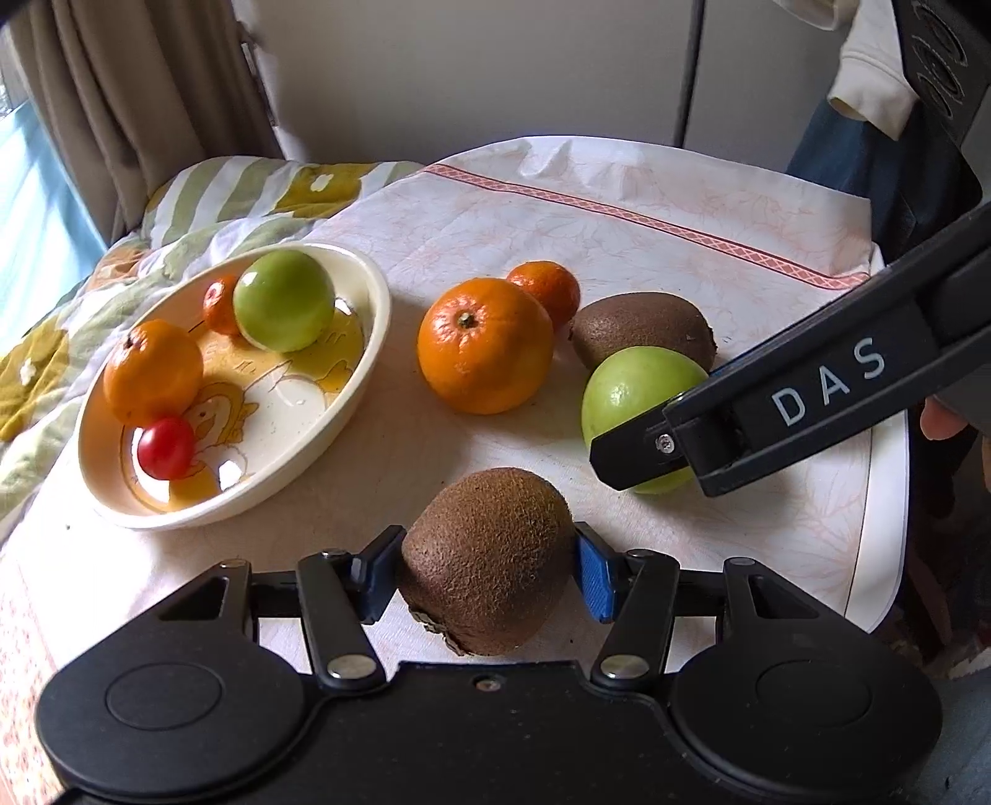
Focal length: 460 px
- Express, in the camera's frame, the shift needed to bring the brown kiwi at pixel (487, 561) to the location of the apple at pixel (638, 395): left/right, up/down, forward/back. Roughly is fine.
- Right 52mm, up 46mm, forward 32mm.
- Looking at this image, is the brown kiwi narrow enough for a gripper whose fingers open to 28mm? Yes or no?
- No.
